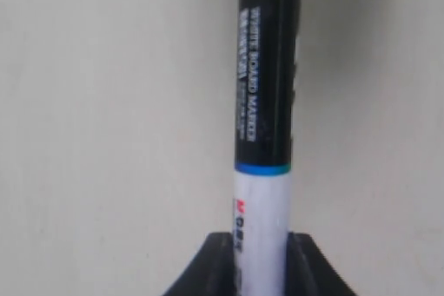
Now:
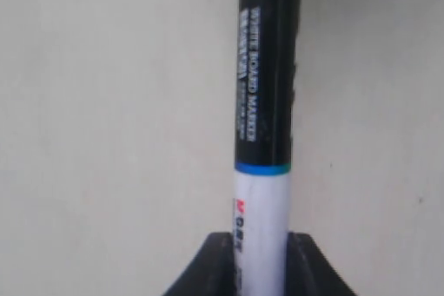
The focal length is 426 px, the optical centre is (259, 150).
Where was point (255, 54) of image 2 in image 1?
moved
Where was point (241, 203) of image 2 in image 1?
moved
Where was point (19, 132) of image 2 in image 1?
out of view
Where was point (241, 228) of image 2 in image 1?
moved
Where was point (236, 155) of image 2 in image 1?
moved
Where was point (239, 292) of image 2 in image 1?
moved
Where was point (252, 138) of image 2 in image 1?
moved
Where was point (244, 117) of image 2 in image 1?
moved
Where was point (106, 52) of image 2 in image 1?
out of view
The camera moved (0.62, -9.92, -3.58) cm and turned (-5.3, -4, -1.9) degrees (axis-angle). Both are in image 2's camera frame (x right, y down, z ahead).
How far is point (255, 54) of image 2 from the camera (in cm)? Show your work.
In image 1: it moved, so can't triangulate
Depth by eye: about 9.2 cm
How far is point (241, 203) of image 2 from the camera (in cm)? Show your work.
In image 1: it moved, so can't triangulate
Depth by eye: about 10.1 cm
